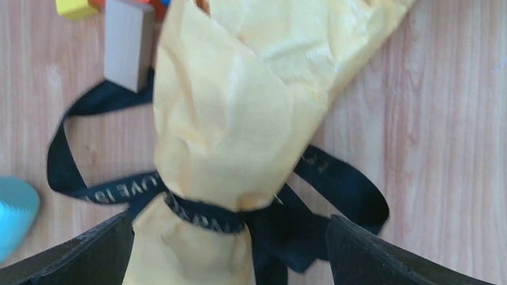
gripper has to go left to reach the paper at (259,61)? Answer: no
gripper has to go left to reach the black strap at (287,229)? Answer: no
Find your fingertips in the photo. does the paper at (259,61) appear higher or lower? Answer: higher
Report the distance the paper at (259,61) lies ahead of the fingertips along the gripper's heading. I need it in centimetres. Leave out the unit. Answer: 4.1
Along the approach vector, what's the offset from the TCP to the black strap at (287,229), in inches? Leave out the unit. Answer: 0.5
